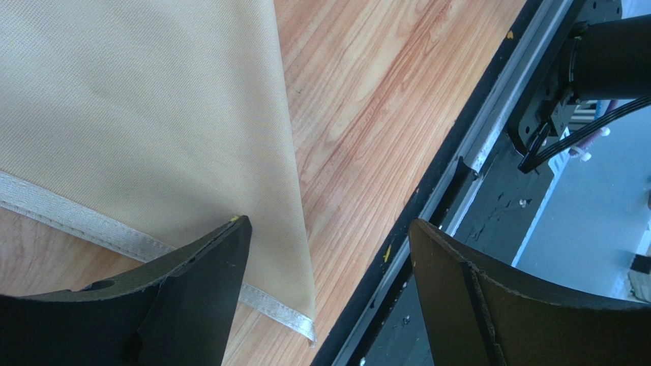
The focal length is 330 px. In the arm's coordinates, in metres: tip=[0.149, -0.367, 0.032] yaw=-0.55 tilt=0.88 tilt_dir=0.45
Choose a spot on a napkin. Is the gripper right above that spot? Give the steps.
Napkin: pixel (152, 114)
Spot straight below the gripper: (300, 215)
Offset right in the picture ≈ -0.065 m
Offset up in the picture ≈ 0.049 m
Picture right, in the arm's axes = (cos(yaw), sin(yaw)) = (cos(-0.55), sin(-0.55)) = (0.853, -0.523)
Picture up, in the arm's axes = (-sin(yaw), cos(yaw)) = (0.523, 0.853)
Move = offset right * picture right + offset up * picture up = -0.065 * (0.853, -0.523) + 0.049 * (0.523, 0.853) = (-0.030, 0.076) m
Target = tip + move = (0.149, -0.367) + (-0.030, 0.076) = (0.119, -0.291) m
Length of the move = sqrt((-0.030)^2 + 0.076^2) = 0.082 m
Lined up (within 0.02 m)? 0.082 >= 0.02, so no
